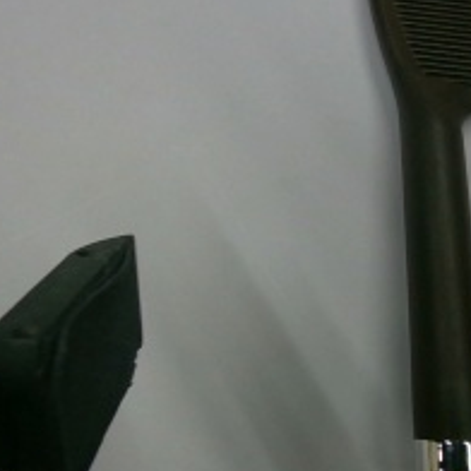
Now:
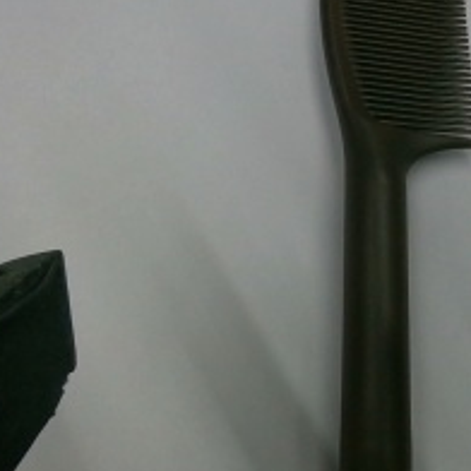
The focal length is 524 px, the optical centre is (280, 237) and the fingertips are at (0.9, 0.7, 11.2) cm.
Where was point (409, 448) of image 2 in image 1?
out of view
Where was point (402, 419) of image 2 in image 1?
out of view
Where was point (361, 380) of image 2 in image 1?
[431, 321]
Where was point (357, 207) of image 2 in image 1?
[416, 154]
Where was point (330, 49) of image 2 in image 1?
[379, 15]
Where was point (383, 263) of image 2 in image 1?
[445, 206]
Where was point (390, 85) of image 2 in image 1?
[439, 45]
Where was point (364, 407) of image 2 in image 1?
[435, 347]
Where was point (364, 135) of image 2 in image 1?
[417, 90]
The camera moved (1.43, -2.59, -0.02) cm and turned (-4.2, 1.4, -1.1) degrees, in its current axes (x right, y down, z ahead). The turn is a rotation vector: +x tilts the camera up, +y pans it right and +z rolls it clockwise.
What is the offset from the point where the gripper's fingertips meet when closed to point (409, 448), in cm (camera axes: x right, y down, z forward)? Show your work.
Match in image 1: out of view, so can't triangulate
Depth by eye ≈ 13.8 cm
Right of the camera = (x - centre x) · depth / focal length = (409 - 280) · 13.8 / 524 = 3.4 cm
Down from the camera = (y - centre y) · depth / focal length = (448 - 237) · 13.8 / 524 = 5.6 cm
From the fingertips = (right, down, depth) - fingertips = (3.4, 5.6, 13.8) - (0.9, 0.7, 11.2) = (2.5, 4.9, 2.6) cm
If I closed now, would that point be between the fingertips? no
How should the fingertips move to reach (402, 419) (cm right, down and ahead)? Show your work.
Match in image 1: out of view, so can't triangulate
Depth by eye ≈ 13.8 cm
Right of the camera = (x - centre x) · depth / focal length = (402 - 280) · 13.8 / 524 = 3.2 cm
Down from the camera = (y - centre y) · depth / focal length = (419 - 237) · 13.8 / 524 = 4.8 cm
From the fingertips = (right, down, depth) - fingertips = (3.2, 4.8, 13.8) - (0.9, 0.7, 11.2) = (2.3, 4.1, 2.6) cm
If I closed now, would that point be between the fingertips? no
